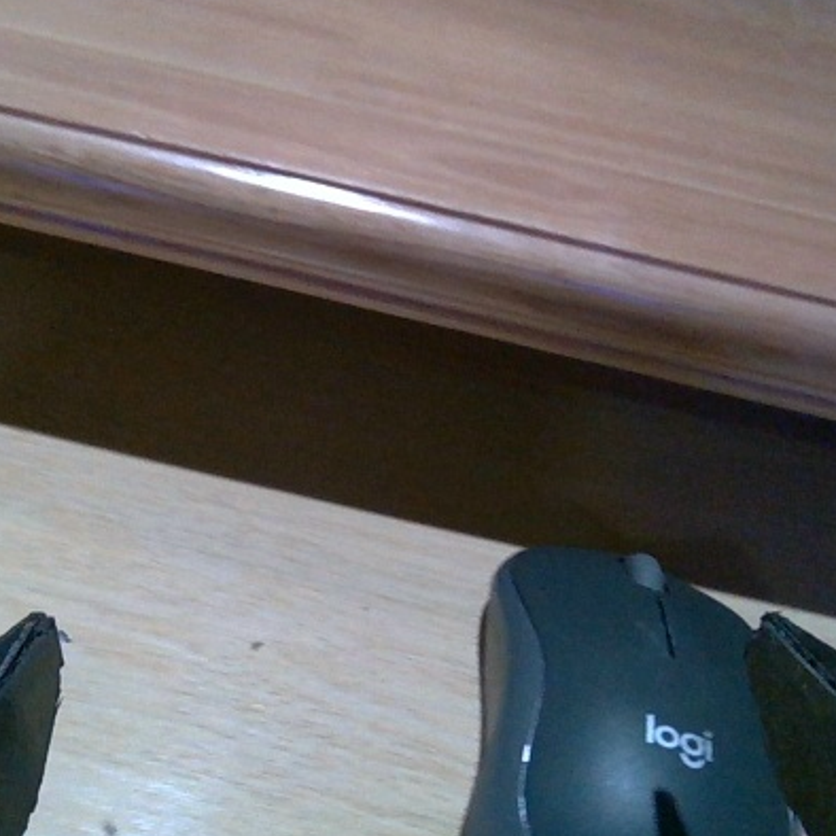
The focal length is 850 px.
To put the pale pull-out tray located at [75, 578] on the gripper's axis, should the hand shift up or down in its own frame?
Go down.
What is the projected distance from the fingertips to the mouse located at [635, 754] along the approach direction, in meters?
0.022 meters more.
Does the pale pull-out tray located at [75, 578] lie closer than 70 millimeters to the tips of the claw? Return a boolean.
false
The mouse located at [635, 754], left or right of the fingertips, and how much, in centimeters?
I'd say 4.4 centimeters right.
